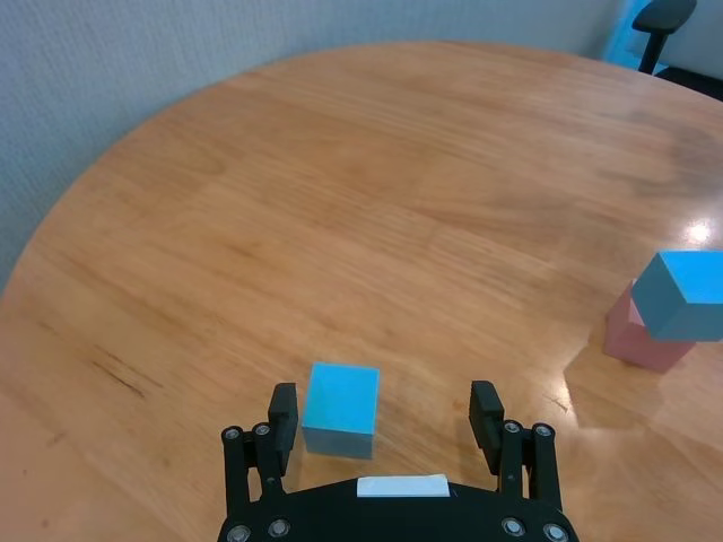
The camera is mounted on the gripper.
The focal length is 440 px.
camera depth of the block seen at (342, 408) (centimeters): 18.3
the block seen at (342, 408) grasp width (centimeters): 3.1
